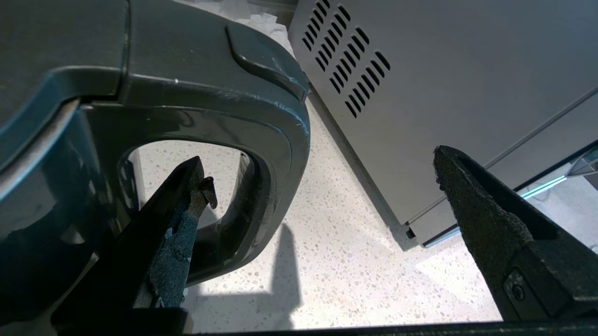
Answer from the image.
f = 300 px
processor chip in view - No
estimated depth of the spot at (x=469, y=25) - 219 mm
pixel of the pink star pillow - No pink star pillow visible
